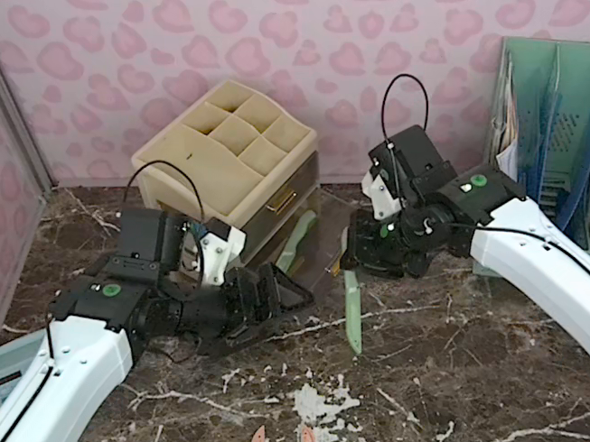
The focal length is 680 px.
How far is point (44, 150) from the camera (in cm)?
123.1
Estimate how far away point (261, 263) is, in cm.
72.5
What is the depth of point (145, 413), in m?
0.953
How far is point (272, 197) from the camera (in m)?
0.906
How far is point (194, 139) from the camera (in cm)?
90.7
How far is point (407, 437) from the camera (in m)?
0.926
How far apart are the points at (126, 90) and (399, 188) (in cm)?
62.1
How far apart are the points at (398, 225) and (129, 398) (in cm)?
49.2
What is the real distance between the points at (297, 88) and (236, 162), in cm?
28.7
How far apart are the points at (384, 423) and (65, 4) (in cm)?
77.1
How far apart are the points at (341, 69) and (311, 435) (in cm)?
57.6
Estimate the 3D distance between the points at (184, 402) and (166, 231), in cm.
39.2
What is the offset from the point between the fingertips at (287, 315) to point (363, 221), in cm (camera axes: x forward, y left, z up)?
-0.9, -8.9, 11.0
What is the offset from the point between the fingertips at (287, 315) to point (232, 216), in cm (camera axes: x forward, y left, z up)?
5.2, 7.3, 11.7
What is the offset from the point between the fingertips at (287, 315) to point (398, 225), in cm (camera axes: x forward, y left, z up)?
-5.4, -12.6, 10.4
